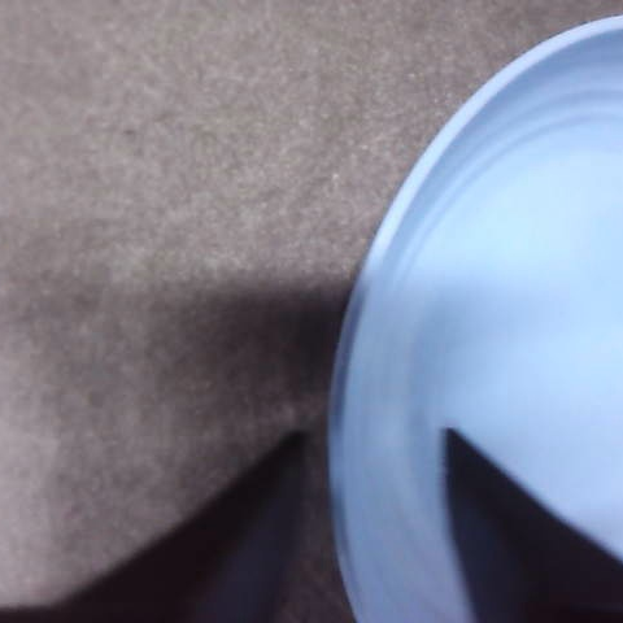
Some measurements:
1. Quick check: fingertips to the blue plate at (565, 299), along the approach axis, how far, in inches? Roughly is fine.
2 in
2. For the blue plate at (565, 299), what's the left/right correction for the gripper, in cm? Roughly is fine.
right: 5 cm
